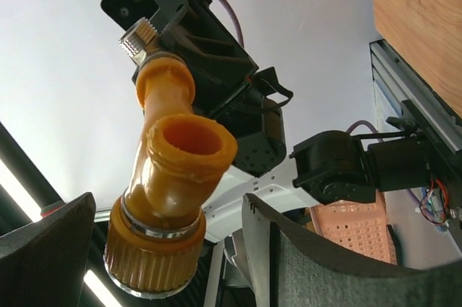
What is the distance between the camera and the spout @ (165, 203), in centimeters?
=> Approximately 10.3 cm.
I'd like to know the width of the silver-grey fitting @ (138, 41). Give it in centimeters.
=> Approximately 2.0 cm.
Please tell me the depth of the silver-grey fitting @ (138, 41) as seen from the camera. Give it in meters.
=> Approximately 0.173 m.
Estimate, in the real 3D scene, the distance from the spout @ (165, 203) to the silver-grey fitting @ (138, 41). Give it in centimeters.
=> Approximately 10.6 cm.
